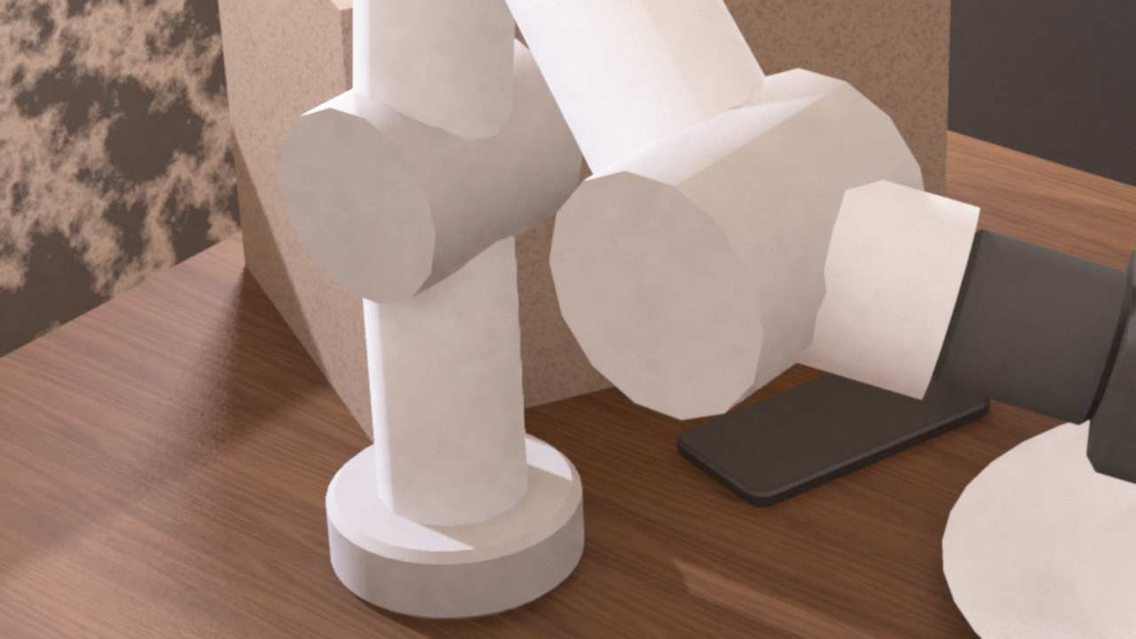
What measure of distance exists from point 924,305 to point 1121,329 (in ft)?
0.21

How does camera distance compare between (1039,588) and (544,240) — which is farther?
(544,240)

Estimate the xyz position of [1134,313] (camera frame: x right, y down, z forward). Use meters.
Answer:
(0.177, -0.002, 0.954)

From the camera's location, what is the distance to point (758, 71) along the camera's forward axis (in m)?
1.01

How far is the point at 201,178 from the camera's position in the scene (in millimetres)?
1819

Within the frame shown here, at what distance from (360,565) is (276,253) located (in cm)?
26.5

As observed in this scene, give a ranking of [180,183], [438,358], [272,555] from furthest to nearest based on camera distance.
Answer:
[180,183] → [272,555] → [438,358]

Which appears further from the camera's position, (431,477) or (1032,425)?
(1032,425)

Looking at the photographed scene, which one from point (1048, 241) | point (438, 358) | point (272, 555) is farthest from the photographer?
point (1048, 241)

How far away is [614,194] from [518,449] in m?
0.37

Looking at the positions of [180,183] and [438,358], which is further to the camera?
[180,183]

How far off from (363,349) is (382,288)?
0.585 ft

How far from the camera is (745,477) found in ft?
4.50

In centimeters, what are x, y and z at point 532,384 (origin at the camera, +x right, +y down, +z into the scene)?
(-1.7, 3.1, 144.3)

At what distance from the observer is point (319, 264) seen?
124.9cm

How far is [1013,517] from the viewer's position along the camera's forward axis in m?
1.33

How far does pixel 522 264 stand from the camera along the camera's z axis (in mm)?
1411

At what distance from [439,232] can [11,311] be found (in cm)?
59.6

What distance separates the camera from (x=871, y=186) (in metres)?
0.97

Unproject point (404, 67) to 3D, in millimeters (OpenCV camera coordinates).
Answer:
(-64, -98, 1191)

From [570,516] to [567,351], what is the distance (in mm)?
153

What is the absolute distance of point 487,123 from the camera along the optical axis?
1213 mm

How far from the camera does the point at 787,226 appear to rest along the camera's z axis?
942 mm
